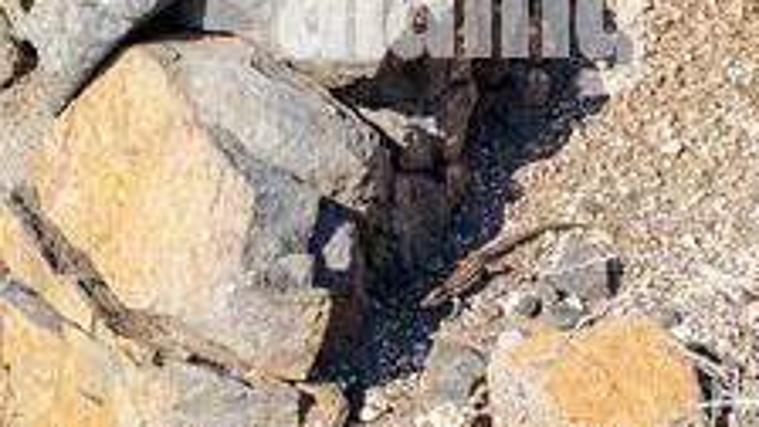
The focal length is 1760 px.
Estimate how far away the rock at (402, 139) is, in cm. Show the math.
Opposite edges: (357, 114), (435, 131)
Real size: about 17.6 cm
Size in pixels = sqrt((435 - 357)^2 + (131 - 114)^2) = 80 px
Depth = focal length * real size / size in pixels = 1760 * 17.6 / 80 = 387.2 cm
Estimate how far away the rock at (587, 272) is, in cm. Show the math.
Opposite edges: (553, 257), (617, 289)
Real size: about 15.5 cm
Size in pixels = sqrt((617 - 553)^2 + (289 - 257)^2) = 72 px
Depth = focal length * real size / size in pixels = 1760 * 15.5 / 72 = 378.9 cm
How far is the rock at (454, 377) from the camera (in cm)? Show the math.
Opposite edges: (421, 372), (487, 372)
Real size: about 13.4 cm
Size in pixels = 487 - 421 = 66 px
Depth = focal length * real size / size in pixels = 1760 * 13.4 / 66 = 357.3 cm
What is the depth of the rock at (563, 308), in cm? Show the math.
Opposite edges: (538, 312), (589, 312)
Real size: about 11.0 cm
Size in pixels = 589 - 538 = 51 px
Depth = focal length * real size / size in pixels = 1760 * 11.0 / 51 = 379.6 cm
